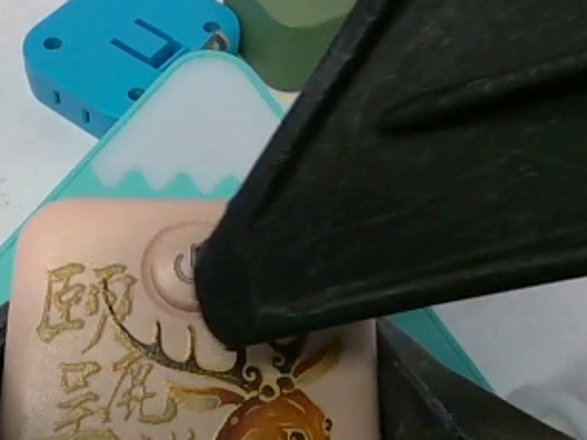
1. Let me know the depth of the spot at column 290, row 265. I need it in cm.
9.5 centimeters
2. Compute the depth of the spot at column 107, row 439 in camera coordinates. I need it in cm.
10.0 centimeters
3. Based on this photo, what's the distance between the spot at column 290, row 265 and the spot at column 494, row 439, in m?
0.031 meters
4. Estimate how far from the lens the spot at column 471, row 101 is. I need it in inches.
3.5 inches
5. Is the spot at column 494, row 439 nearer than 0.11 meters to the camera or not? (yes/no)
yes
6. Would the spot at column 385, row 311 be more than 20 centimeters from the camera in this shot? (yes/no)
no
